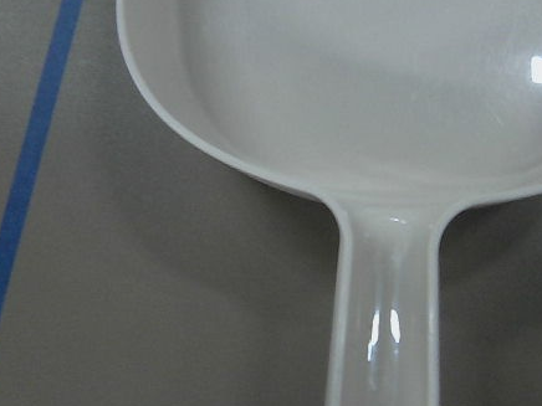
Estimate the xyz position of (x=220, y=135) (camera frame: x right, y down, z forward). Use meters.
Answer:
(-0.022, -0.029, 0.253)

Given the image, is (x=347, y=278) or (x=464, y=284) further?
(x=464, y=284)

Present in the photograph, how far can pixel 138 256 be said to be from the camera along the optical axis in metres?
0.25

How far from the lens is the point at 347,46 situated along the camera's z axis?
0.26 metres

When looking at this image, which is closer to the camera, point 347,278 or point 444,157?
point 347,278

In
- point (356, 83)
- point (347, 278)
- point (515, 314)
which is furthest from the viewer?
point (356, 83)

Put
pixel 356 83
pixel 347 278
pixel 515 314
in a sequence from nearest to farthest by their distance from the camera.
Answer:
pixel 347 278 → pixel 515 314 → pixel 356 83

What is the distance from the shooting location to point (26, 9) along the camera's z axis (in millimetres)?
281

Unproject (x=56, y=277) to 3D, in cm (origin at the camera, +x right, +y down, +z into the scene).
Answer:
(-9.0, 3.1, 25.5)

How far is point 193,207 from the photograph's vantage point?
0.832 feet

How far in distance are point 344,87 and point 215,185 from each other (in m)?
0.07

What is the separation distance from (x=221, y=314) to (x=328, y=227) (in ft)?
0.19

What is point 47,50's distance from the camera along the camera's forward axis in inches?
10.87

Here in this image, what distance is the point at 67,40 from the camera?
10.86 inches

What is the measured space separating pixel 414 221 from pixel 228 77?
0.11 m

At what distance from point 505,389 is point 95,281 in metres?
0.17

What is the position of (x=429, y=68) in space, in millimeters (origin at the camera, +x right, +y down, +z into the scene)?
(70, -60, 250)

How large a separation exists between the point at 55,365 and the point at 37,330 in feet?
0.05

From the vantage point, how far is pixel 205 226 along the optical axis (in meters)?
0.25

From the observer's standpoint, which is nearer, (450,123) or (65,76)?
(450,123)

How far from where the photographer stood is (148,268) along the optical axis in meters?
0.25

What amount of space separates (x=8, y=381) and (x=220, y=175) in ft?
0.40

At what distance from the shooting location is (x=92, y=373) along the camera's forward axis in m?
0.24
